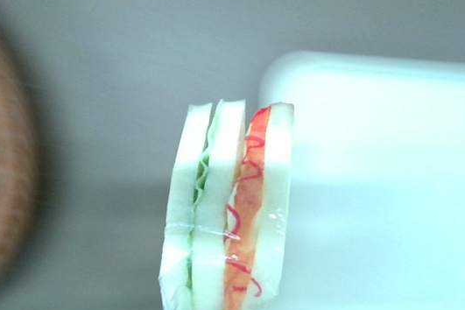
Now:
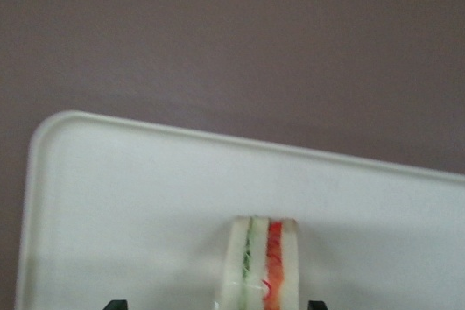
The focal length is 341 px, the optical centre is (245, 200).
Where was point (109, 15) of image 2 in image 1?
out of view
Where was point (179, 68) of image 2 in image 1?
[400, 8]
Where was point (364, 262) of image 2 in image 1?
out of view
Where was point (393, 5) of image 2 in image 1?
out of view
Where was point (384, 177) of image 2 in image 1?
out of view
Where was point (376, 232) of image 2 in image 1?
out of view
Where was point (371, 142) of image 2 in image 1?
out of view
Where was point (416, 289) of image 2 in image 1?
out of view
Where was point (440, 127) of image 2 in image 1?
out of view
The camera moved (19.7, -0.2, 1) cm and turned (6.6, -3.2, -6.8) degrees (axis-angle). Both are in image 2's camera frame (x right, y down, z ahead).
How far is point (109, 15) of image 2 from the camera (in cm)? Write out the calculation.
In image 1: out of view, so can't triangulate
Depth by eye ≈ 25.1 cm
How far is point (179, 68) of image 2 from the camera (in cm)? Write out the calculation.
In image 1: (400, 8)
Lens distortion: small
Without the rotation = (400, 8) rotated by (-6.6, 3.2, 6.8) degrees = (434, 72)
Disparity in x = 434 - 179 = 255 px
Pixels from centre = 434 - 245 = 189 px
Depth = (focal length * move right - pixels from centre * move ahead) / disparity = (341 * 19.7 - 189 * 1) / 255 = (6717.7 - 189) / 255 = 6528.7 / 255 = 25.6 cm
